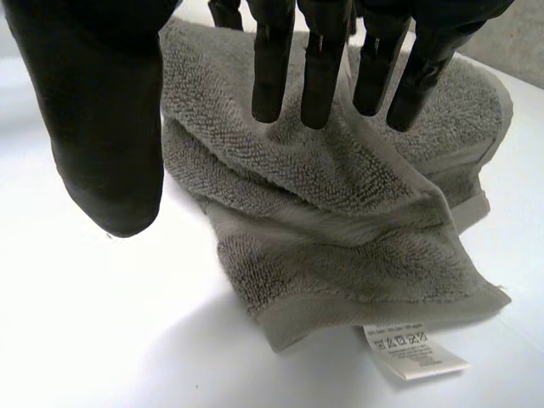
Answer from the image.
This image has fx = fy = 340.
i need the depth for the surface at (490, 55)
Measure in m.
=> 0.617 m
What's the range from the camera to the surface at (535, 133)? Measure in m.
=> 0.485 m
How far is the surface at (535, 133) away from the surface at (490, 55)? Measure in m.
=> 0.218 m
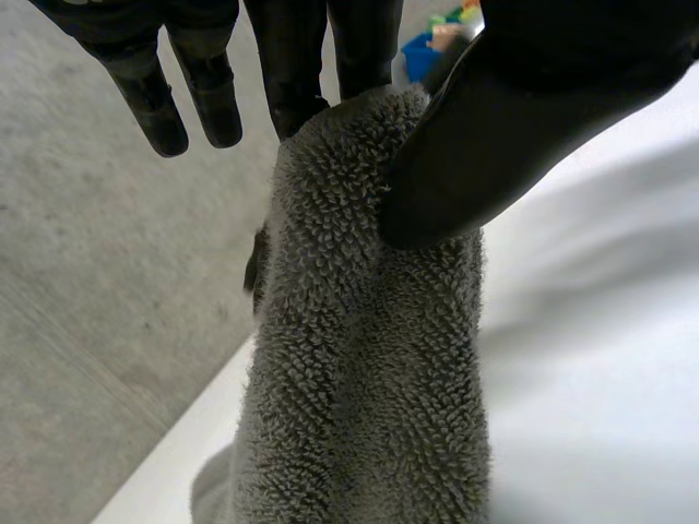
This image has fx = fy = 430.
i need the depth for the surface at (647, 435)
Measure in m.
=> 0.354 m
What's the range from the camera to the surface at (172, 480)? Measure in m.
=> 0.582 m
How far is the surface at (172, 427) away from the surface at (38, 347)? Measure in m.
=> 0.239 m
